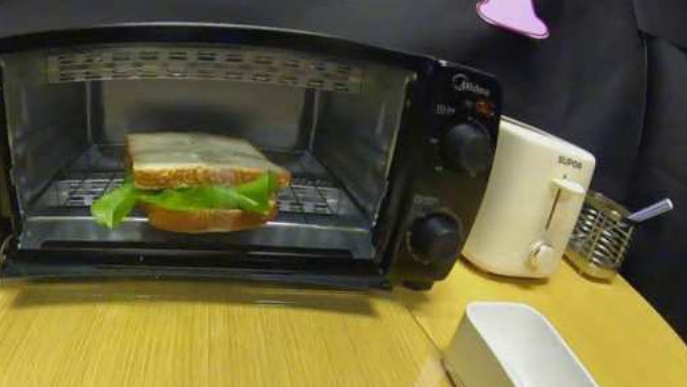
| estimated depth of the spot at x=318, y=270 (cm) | 27.0 |
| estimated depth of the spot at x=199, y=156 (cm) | 25.3 |
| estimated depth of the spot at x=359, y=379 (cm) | 21.2 |
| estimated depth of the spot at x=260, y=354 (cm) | 21.2 |
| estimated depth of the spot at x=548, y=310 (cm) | 35.2 |
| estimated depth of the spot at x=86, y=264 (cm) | 22.2 |
